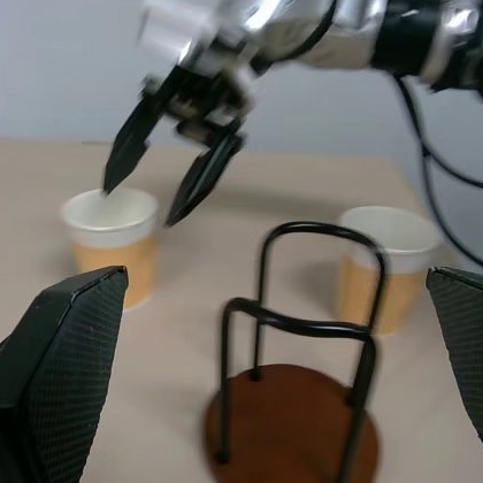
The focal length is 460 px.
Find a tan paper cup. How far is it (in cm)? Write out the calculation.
Location: (99, 237)
Edges: (74, 247), (156, 249)
Span in the image = sqrt((156 - 74)^2 + (249 - 247)^2) = 82 px
True span: about 6.3 cm
Depth = focal length * true span / span in the image = 460 * 6.3 / 82 = 35.3 cm
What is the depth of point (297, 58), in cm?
33.5
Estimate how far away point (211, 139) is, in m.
0.317
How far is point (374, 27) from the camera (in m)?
0.312
